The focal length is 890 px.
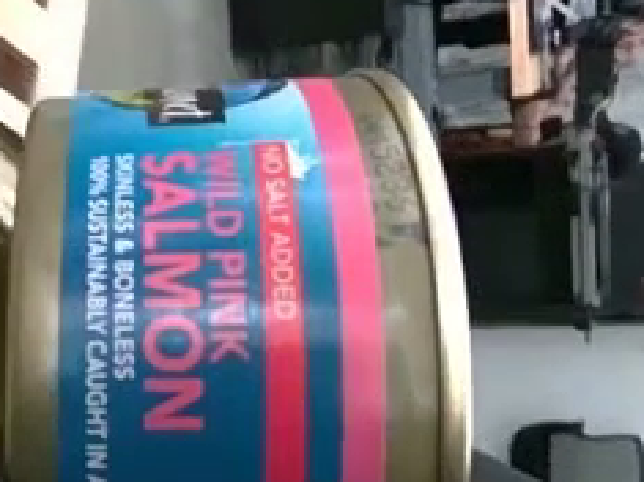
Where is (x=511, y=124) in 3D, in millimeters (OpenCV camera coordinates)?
(525, -330, 2796)

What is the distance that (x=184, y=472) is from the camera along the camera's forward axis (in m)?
0.084

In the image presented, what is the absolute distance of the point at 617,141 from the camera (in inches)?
106.60

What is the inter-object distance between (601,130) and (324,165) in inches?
108.41

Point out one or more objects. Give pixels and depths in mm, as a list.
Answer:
- pink-and-blue salmon can (231, 390): 85 mm

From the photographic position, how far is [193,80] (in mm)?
2400

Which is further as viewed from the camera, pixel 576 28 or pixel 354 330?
pixel 576 28

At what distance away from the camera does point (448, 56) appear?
287.2 centimetres

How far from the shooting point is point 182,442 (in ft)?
0.276

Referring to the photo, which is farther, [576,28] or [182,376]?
[576,28]

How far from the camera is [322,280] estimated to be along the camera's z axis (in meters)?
0.090

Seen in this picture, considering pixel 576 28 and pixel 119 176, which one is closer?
pixel 119 176

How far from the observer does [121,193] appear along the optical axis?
0.091m

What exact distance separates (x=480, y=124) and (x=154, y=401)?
9.277ft

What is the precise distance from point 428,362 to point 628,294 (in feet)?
9.165

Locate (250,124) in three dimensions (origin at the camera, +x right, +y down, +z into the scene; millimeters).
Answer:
(-8, -13, 101)

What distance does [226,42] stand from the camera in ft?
8.558

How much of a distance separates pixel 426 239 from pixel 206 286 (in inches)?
0.89
